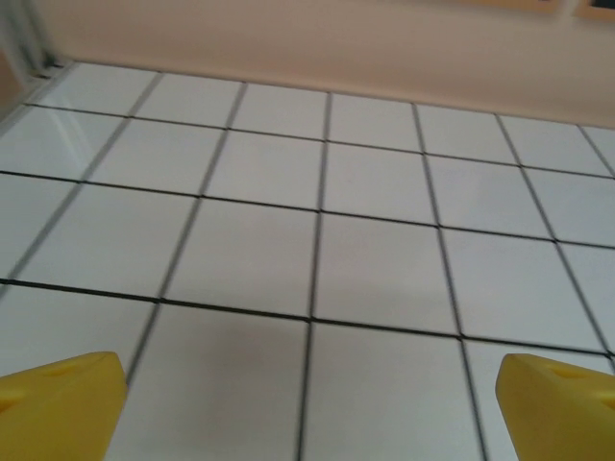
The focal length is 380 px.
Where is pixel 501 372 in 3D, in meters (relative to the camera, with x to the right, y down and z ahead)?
(0.049, 0.035, 0.094)

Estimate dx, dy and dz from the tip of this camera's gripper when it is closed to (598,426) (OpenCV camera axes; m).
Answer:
(0.048, -0.001, -0.030)

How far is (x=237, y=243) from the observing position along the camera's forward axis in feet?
0.94

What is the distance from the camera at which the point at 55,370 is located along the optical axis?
0.08 metres

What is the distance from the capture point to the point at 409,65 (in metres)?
0.45

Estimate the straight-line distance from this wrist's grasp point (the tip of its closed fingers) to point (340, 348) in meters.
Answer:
0.15

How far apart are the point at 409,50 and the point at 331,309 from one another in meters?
0.34

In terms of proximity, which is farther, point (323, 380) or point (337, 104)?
point (337, 104)

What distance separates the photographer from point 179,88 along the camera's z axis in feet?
1.39

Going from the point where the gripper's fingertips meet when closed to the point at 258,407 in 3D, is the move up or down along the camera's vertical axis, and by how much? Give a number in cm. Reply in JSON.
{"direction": "down", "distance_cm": 6.3}

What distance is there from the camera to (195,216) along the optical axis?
29.9 cm

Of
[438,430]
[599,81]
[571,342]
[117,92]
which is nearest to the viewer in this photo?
[438,430]

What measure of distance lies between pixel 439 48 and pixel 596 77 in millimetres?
190

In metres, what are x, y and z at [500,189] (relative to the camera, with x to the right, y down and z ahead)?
(0.183, -0.040, 0.355)

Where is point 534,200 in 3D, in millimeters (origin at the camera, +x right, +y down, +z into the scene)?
(212, -30, 350)

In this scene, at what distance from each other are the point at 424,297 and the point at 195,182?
20.6 centimetres

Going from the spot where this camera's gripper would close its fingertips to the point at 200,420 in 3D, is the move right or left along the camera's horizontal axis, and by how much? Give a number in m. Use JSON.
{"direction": "left", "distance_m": 0.058}

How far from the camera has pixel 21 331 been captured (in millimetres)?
225

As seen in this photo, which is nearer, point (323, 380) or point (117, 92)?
point (323, 380)

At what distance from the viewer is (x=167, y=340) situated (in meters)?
0.23

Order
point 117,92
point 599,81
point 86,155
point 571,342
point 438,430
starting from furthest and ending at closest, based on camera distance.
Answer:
point 599,81 > point 117,92 > point 86,155 > point 571,342 > point 438,430

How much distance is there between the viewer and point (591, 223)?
335 mm

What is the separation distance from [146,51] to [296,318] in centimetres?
40.3

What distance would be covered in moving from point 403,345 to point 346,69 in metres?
0.35

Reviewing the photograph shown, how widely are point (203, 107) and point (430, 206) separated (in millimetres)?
256

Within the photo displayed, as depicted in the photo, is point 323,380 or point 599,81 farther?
point 599,81

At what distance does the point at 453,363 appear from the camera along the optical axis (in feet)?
0.78
